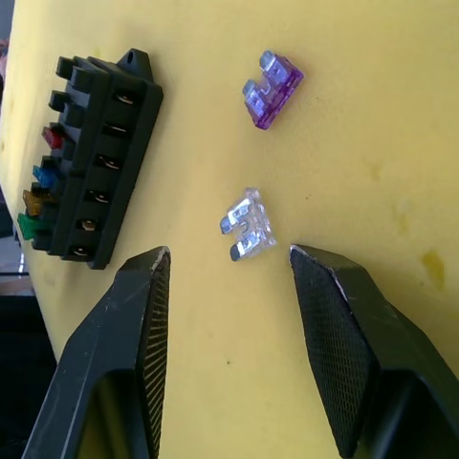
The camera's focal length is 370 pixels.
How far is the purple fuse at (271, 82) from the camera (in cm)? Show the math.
True size ≈ 1.8 cm
Edge pixels: (250, 114), (287, 59)
Size in the image = √((287 − 250)² + (114 − 59)²) = 66 px
Depth = focal length × true size / size in the image = 370 × 1.8 / 66 = 10.1 cm
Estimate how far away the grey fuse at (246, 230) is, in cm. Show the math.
True size ≈ 1.6 cm
Edge pixels: (237, 204), (255, 253)
Size in the image = √((255 − 237)² + (253 − 204)²) = 52 px
Depth = focal length × true size / size in the image = 370 × 1.6 / 52 = 11.4 cm
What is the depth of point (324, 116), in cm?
9.6
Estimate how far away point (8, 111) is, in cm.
55.4
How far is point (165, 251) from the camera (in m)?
0.098
